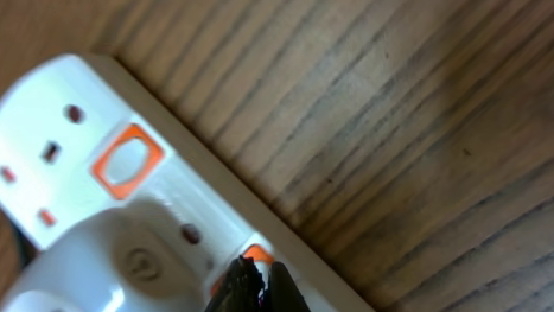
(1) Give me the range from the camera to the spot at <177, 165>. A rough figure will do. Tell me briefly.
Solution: About 5 inches.
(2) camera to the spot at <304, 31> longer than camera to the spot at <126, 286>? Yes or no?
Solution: Yes.
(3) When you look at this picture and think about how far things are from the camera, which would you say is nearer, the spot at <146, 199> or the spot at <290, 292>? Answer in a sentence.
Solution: That's the spot at <290, 292>.
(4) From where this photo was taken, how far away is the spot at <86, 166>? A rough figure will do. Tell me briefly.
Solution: Around 5 inches.
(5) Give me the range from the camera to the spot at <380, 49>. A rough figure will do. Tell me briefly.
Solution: Roughly 4 inches.
